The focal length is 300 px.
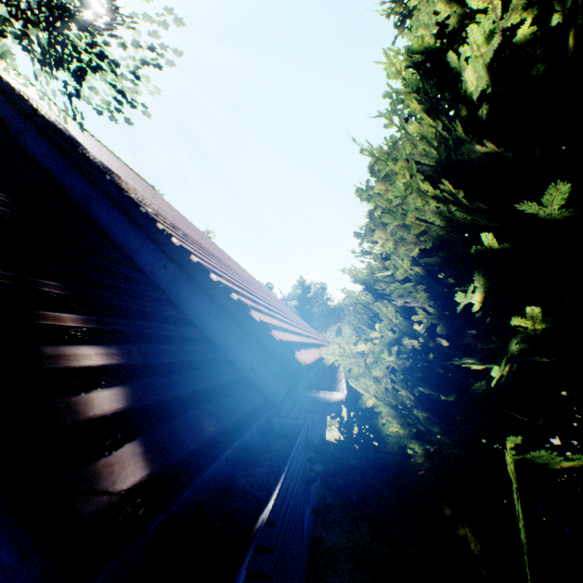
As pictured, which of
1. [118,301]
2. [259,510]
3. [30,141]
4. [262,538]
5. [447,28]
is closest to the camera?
[259,510]

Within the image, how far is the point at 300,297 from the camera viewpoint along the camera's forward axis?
55880 millimetres

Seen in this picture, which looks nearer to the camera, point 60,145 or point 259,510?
point 259,510

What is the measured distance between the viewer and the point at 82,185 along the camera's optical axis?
236 cm

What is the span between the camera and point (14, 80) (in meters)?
3.26

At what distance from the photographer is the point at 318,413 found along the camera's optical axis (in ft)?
5.24

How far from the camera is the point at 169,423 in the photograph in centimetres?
93

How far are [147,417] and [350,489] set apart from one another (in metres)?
2.94

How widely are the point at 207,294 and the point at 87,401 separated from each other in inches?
47.5

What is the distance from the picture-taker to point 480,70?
9.90ft

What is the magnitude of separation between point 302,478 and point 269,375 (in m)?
2.57

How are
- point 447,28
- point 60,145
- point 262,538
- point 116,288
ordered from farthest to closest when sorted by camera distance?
point 447,28
point 60,145
point 262,538
point 116,288

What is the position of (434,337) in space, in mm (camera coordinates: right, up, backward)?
(1848, -591, -3832)

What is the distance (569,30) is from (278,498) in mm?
4381

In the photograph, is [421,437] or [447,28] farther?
[447,28]

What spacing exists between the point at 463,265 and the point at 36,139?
431 cm

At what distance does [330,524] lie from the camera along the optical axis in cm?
609

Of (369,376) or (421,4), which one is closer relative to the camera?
(369,376)

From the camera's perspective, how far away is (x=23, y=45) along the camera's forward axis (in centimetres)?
318

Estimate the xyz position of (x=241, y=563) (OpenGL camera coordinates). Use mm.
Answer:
(-114, -624, -680)

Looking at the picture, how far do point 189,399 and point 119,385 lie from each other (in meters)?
0.30

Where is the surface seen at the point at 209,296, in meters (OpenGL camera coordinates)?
(-0.53, -0.03, -1.93)

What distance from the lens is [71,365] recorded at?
2.71 feet
